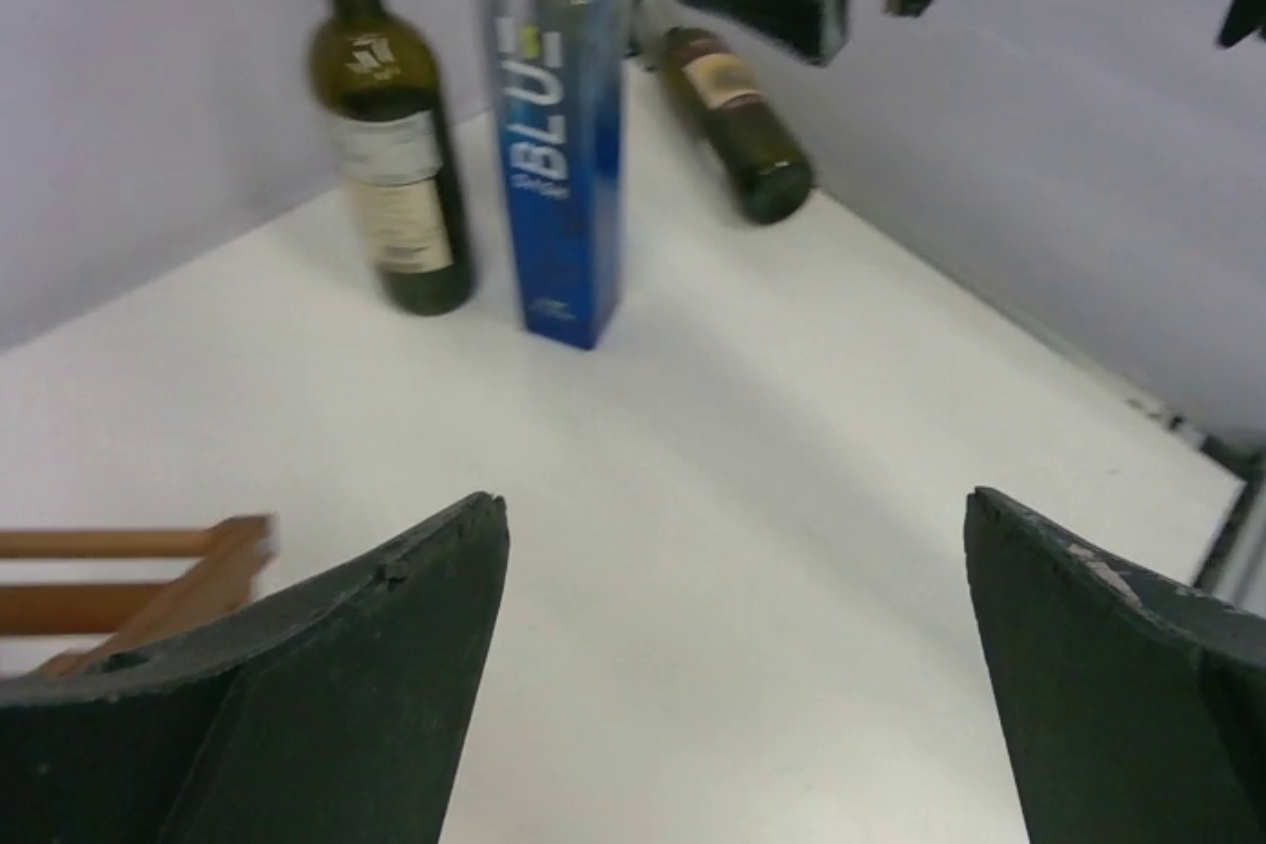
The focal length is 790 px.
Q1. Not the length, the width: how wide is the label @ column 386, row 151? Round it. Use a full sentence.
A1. The width of the label @ column 386, row 151 is 6 cm.

